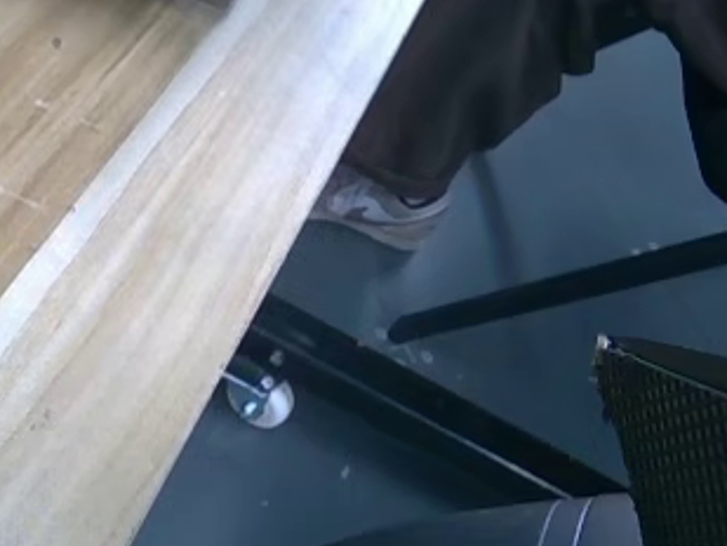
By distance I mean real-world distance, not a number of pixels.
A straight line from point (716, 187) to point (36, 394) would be 82.8 centimeters long.
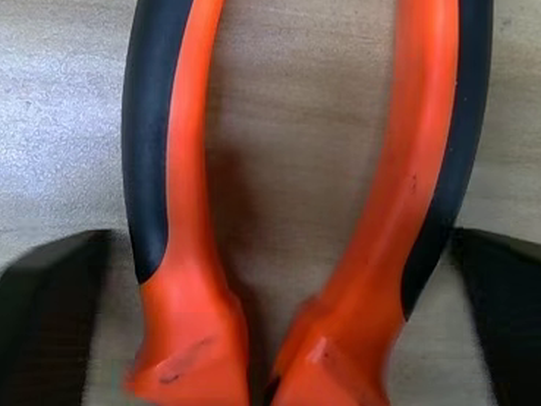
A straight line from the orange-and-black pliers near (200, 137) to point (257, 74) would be 2.1 centimeters long.
